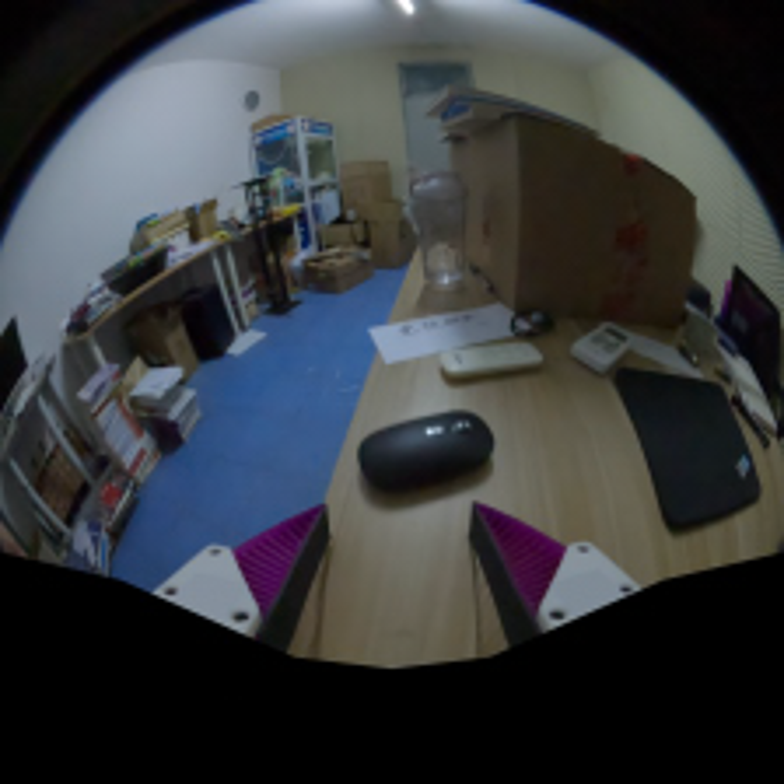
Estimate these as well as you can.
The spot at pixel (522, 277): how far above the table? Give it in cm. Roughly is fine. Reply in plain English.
It's 6 centimeters up.

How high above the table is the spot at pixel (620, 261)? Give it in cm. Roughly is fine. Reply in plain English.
Its height is 11 centimeters.

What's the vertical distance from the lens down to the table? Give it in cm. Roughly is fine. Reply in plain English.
The camera is at 19 centimeters.

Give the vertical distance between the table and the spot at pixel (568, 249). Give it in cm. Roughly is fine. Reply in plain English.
Its height is 11 centimeters.

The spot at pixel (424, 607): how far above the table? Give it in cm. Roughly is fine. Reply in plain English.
It's 0 centimeters up.

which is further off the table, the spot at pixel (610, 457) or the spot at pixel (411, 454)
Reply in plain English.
It's the spot at pixel (411, 454).

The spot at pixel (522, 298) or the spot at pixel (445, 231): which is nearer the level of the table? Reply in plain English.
The spot at pixel (522, 298) is lower.

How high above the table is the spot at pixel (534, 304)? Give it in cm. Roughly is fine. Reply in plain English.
Its height is 2 centimeters.

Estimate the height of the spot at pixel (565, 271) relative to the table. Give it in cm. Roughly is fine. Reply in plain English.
It's 8 centimeters up.

